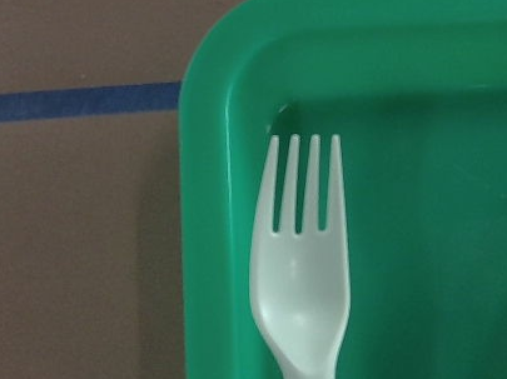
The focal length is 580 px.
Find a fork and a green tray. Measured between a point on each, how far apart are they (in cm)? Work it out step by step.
Fork: at (299, 267), depth ≈ 15.9 cm
Green tray: at (491, 100), depth ≈ 18.9 cm
Offset in the image plane ≈ 8.3 cm
Depth offset = 18.9 - 15.9 = 3.0 cm
Total distance = √(offset in the image plane² + depth offset²) = √(8.3² + 3.0²) = 8.8 cm
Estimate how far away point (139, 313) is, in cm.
18.8
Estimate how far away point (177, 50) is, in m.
0.196
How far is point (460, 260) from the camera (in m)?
0.186
